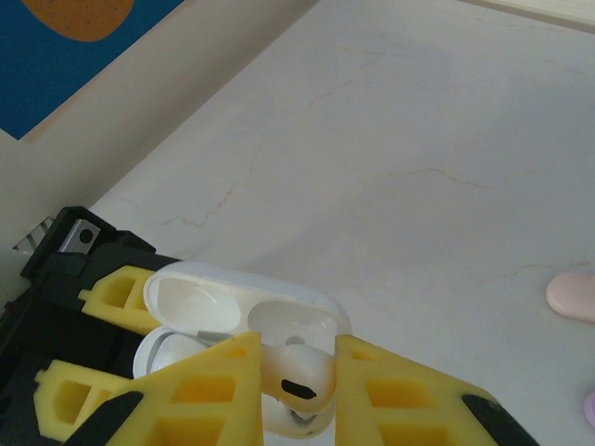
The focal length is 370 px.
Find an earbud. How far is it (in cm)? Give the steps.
Position in the image: (298, 371)
Opposite edges: (296, 344), (300, 412)
Size in pixels = √((300 − 296)² + (412 − 344)²) = 68 px
Actual size ≈ 1.6 cm
Depth = focal length × actual size ÷ size in pixels = 370 × 1.6 ÷ 68 = 8.7 cm
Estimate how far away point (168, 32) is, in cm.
60.1
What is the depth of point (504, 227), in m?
0.403
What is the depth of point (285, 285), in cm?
9.8
